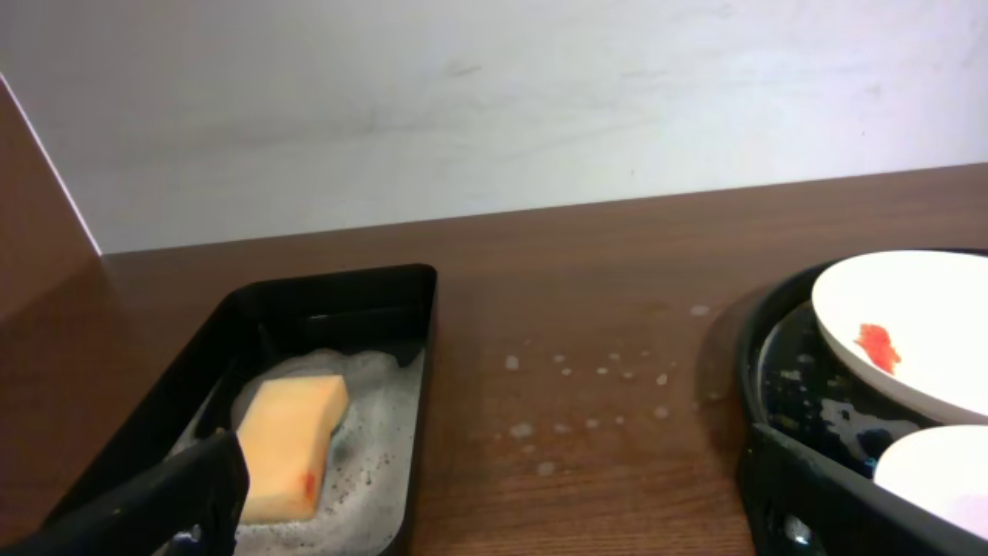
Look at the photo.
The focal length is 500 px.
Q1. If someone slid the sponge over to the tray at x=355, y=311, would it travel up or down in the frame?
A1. up

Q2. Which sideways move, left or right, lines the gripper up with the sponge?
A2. left

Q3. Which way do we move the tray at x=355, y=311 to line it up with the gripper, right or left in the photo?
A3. right

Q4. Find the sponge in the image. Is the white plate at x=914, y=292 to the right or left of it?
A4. right

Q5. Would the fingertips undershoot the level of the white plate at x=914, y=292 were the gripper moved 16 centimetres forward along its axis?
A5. yes

